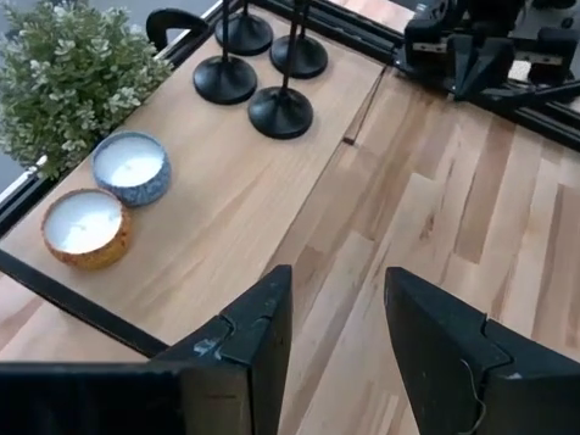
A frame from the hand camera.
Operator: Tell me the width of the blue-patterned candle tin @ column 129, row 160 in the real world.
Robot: 0.067 m.
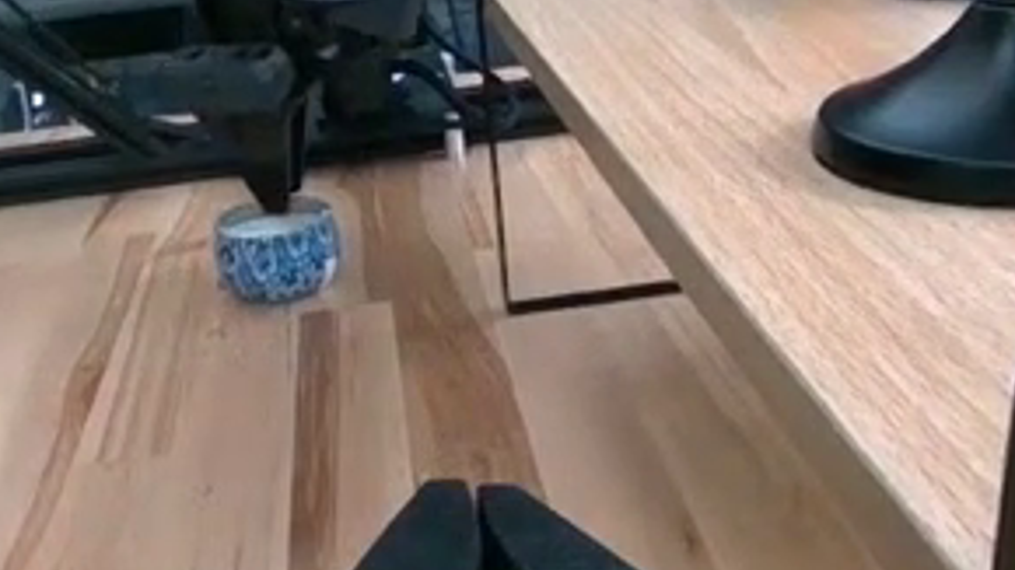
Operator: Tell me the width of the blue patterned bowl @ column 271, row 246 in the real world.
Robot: 0.042 m.
